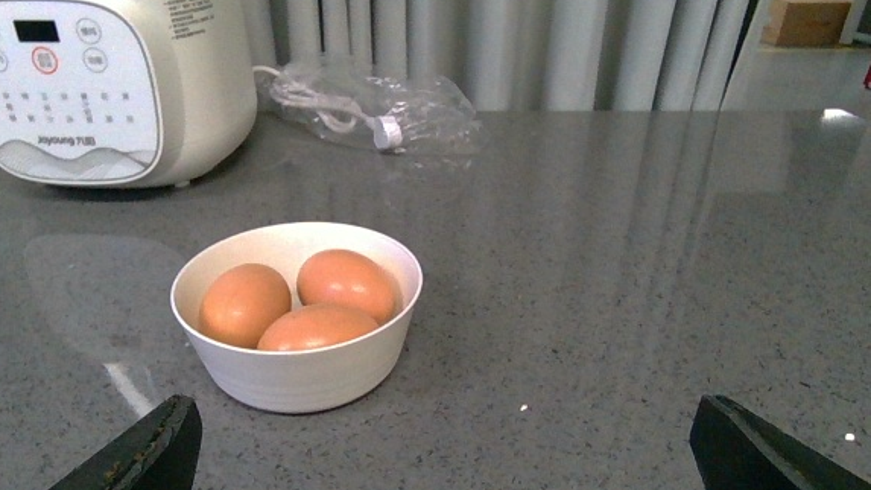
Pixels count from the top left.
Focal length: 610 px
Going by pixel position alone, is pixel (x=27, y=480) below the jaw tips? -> Yes.
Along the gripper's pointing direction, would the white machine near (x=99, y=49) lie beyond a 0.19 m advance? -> Yes
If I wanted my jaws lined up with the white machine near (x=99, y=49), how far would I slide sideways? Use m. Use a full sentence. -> In the left-right direction, the white machine near (x=99, y=49) is displaced from the claw by 0.201 m to the left.
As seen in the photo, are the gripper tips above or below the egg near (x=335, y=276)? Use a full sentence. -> The gripper tips appear below the egg near (x=335, y=276) in the photo.
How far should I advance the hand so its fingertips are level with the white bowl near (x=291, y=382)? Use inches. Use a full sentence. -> The fingertips would come level with the white bowl near (x=291, y=382) after a forward move of 4.6 in.
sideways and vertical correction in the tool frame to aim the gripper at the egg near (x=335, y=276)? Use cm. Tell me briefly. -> It's 3.3 cm to the left and 7.9 cm down.
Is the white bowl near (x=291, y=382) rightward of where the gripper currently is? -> No
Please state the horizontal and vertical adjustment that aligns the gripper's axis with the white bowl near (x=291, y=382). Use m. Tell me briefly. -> Go 0.047 m to the left and 0.092 m down.
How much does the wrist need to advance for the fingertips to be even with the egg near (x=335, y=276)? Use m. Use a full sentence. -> Moving straight along its axis, the tool tip reaches the level of the egg near (x=335, y=276) after 0.182 m.
